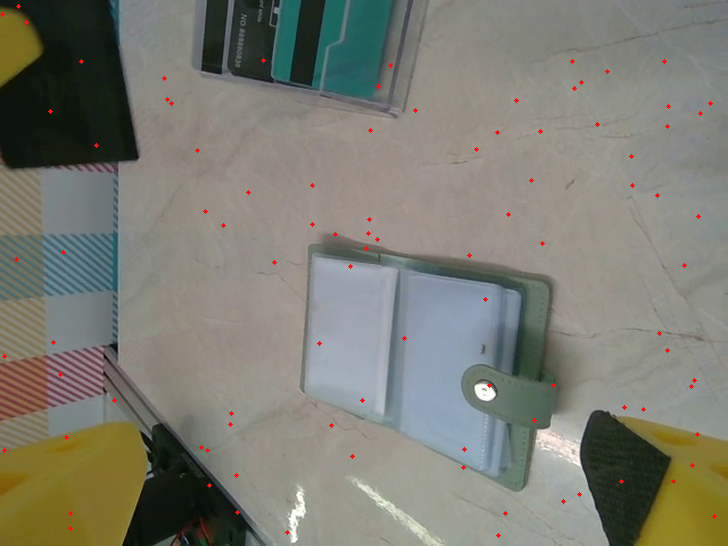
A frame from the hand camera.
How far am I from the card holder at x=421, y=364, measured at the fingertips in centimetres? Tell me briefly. About 15.3 centimeters straight-line.
